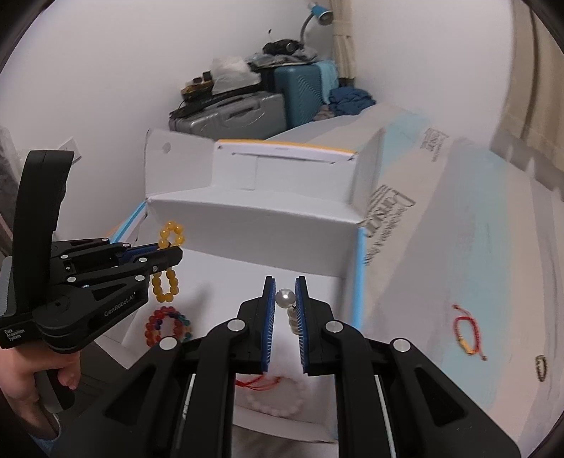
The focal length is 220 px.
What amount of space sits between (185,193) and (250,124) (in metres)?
0.538

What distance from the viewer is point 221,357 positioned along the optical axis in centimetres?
5.7

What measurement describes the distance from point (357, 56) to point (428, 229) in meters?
1.060

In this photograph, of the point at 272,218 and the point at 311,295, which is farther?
the point at 311,295

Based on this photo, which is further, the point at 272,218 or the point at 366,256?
the point at 366,256

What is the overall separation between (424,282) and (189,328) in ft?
1.255

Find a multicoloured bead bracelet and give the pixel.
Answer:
(168, 324)

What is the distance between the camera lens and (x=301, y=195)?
48.2 cm

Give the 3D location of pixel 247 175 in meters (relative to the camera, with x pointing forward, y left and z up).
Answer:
(0.502, 0.081, 0.127)

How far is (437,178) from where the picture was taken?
1.761ft

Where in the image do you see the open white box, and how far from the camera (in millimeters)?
(245, 225), 300 millimeters

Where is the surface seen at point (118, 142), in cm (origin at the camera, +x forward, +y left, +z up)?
(63.3, 64.5, 33.9)

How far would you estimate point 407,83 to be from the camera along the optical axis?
0.782 meters

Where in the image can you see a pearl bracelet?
(285,298)

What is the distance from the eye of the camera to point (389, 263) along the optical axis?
343mm

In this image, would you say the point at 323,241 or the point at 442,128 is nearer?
the point at 323,241

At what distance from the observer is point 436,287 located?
0.971 feet

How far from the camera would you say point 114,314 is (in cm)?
9.1

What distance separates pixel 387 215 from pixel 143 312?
20.11 inches

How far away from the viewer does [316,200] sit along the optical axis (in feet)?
1.532
